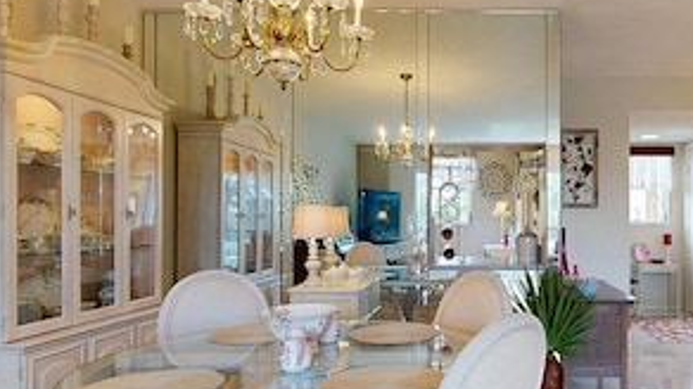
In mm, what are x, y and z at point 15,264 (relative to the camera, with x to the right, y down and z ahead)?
(-1245, 297, 2777)

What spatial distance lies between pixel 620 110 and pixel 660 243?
307 cm

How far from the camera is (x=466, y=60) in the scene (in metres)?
4.18

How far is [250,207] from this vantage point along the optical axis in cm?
429

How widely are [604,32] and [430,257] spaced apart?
2046 millimetres

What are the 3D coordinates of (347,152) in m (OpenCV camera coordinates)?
(0.05, -0.27, 4.49)

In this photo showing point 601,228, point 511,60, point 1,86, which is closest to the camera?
point 1,86

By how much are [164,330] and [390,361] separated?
1166 mm

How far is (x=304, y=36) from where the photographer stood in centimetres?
239

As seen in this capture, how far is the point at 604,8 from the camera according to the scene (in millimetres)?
3939

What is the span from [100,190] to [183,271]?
1.10 meters

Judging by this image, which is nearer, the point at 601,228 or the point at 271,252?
the point at 271,252

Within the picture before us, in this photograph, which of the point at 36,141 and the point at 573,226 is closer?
the point at 36,141

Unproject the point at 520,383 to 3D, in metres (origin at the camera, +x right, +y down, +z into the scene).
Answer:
(0.43, 0.46, 1.45)

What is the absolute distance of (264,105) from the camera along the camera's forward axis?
181 inches

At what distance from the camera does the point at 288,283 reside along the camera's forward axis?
455 centimetres

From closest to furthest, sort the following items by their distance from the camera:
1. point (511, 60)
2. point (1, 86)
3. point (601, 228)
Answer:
point (1, 86)
point (511, 60)
point (601, 228)

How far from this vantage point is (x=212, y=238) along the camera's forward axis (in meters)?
4.21

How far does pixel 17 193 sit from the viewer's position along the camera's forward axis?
2.84 meters

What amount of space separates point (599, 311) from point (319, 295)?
1.81m

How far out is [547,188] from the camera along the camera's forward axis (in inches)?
158

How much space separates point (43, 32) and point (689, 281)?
7.03 metres

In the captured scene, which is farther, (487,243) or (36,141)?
(487,243)
